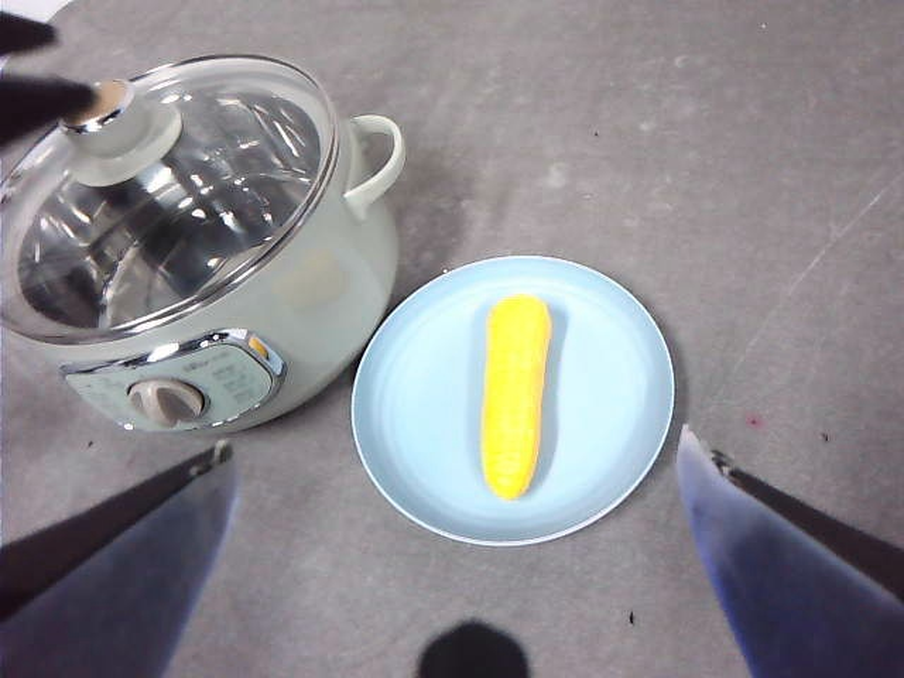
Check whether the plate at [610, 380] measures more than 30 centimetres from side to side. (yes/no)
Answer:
No.
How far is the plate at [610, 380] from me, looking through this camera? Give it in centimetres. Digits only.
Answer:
40.3
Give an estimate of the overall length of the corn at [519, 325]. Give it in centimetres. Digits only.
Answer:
13.1
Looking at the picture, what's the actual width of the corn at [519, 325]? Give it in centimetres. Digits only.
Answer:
3.5
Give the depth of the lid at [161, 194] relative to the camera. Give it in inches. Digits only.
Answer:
18.7
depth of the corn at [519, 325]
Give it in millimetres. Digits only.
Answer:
399
